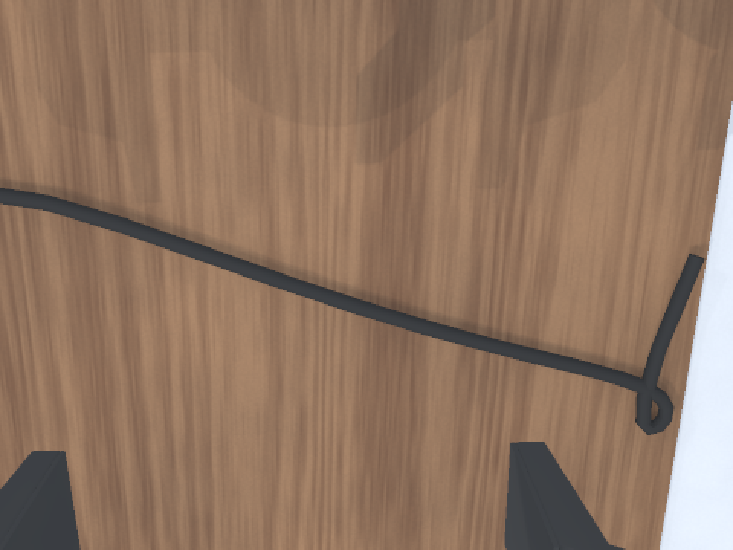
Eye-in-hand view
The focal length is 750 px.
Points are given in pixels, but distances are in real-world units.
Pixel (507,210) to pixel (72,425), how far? Approximately 14.1 centimeters.
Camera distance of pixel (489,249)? Approximately 21.1 centimeters.
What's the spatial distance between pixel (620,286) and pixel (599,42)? Approximately 6.8 centimeters.
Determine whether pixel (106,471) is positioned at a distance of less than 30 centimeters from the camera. Yes.
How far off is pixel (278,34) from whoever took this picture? Approximately 19.1 centimeters.
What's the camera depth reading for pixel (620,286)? Approximately 21.7 centimeters.
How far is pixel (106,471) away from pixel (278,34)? Approximately 13.7 centimeters.
